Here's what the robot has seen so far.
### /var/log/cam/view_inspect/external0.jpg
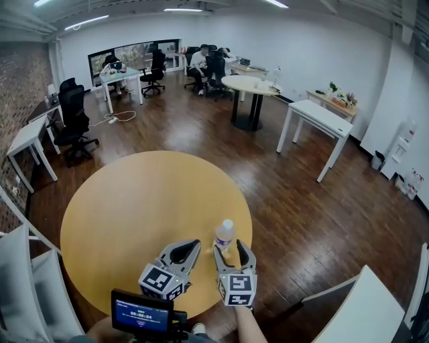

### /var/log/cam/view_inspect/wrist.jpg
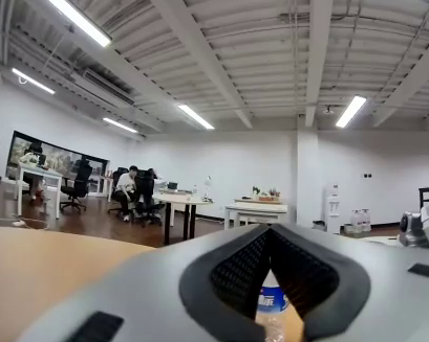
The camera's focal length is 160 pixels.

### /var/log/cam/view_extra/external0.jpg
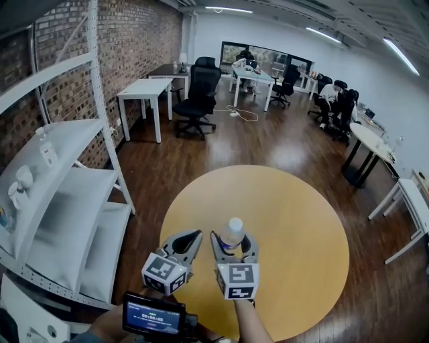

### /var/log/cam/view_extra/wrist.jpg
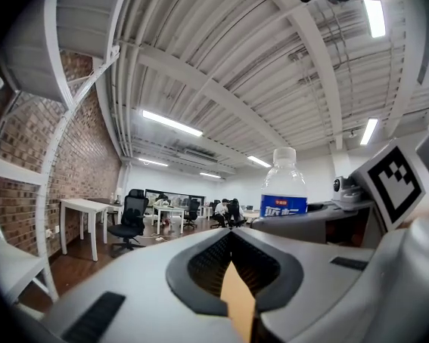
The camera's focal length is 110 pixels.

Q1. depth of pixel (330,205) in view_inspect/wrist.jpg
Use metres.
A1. Depth: 2.85 meters.

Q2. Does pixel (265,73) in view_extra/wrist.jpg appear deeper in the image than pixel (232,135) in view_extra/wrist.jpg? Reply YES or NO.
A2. NO.

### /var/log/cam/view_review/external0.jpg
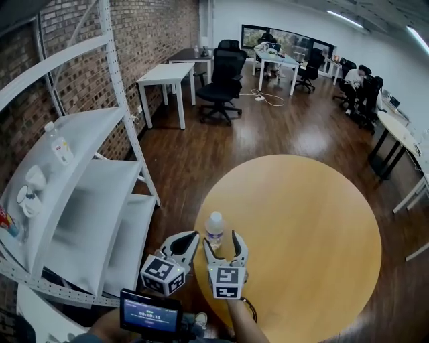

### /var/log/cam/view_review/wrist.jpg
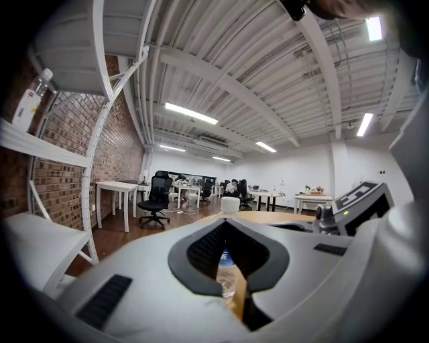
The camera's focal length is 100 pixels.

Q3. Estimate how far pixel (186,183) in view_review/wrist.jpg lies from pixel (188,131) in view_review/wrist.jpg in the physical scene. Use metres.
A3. Roughly 1.90 meters in a straight line.

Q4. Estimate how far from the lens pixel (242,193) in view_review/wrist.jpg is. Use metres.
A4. Looks like 3.35 meters.

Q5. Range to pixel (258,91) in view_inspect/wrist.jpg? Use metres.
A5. Estimated at 2.67 meters.

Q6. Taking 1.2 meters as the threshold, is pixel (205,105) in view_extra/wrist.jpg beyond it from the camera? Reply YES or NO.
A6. YES.

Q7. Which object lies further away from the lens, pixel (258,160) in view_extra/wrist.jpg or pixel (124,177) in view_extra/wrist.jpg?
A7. It would be pixel (124,177) in view_extra/wrist.jpg.

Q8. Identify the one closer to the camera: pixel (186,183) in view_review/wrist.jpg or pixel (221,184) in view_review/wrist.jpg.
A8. Pixel (186,183) in view_review/wrist.jpg is in front.

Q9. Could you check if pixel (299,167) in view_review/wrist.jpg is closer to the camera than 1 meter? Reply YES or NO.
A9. NO.

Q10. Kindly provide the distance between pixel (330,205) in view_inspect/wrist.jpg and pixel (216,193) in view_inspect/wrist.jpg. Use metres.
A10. 2.67 meters or so.

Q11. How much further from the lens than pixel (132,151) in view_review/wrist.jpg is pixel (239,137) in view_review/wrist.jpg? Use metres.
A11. Around 1.07 meters, I think.

